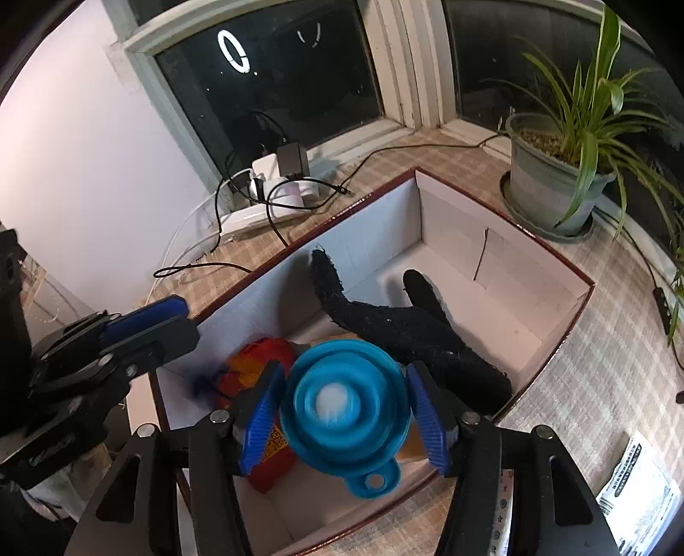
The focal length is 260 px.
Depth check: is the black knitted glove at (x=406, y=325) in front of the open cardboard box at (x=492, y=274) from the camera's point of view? yes
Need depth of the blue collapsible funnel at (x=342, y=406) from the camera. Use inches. 3.8
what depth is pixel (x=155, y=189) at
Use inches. 11.1
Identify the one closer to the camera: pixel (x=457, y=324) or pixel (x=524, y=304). pixel (x=524, y=304)
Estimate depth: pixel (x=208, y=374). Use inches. 9.0
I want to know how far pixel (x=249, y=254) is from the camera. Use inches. 14.4
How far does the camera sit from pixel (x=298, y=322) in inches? 10.6
